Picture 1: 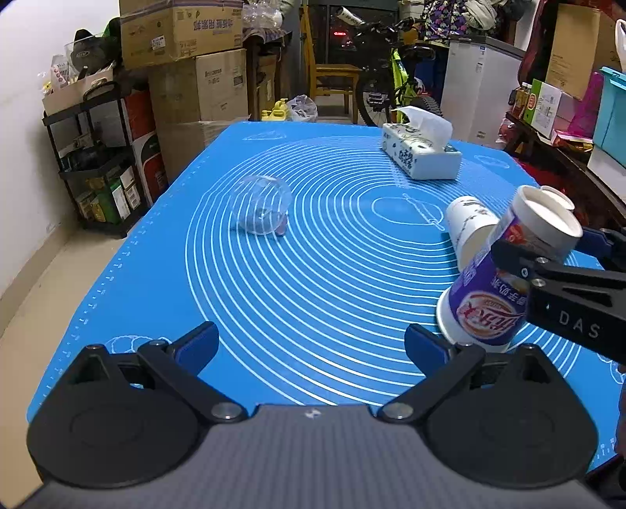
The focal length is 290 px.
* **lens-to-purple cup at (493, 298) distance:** 16.8 cm
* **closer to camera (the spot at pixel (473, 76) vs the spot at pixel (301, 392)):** the spot at pixel (301, 392)
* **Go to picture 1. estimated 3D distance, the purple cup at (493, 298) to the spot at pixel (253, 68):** 138.4 cm
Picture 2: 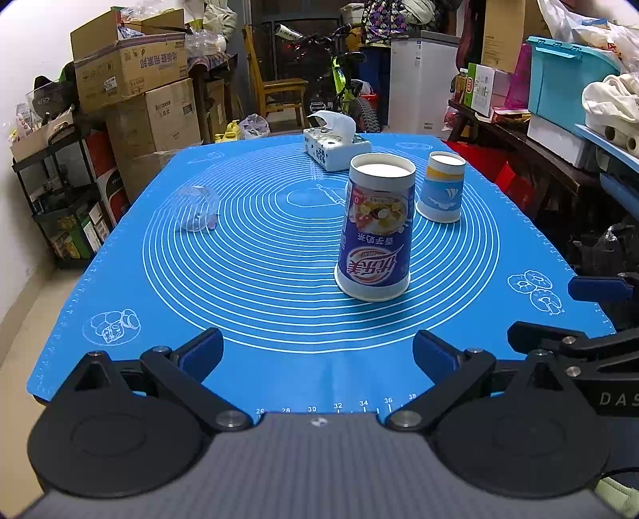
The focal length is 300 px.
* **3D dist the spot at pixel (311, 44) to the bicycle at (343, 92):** 42.8 cm
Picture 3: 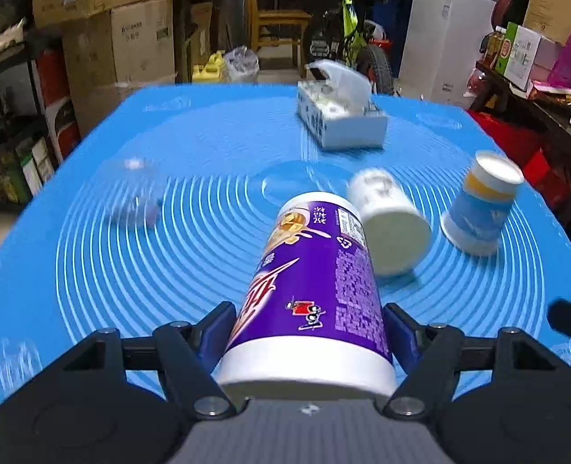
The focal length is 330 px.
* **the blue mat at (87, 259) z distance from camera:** 26.8 cm
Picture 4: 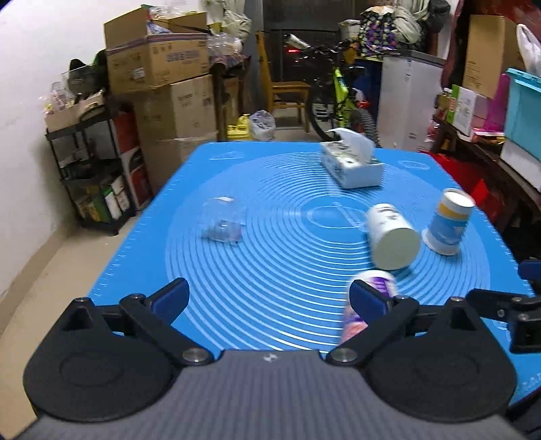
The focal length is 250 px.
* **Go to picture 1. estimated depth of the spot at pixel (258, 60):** 129.1 cm
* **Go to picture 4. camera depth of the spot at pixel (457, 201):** 28.1 cm
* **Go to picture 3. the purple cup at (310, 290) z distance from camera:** 11.5 cm
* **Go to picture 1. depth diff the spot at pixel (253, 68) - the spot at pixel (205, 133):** 19.4 cm
